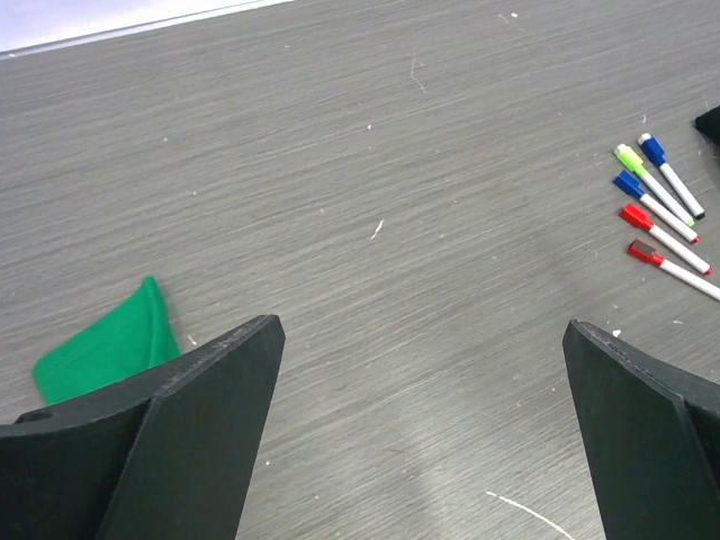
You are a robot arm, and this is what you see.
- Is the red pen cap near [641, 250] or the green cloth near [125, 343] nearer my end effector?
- The nearer one: the green cloth.
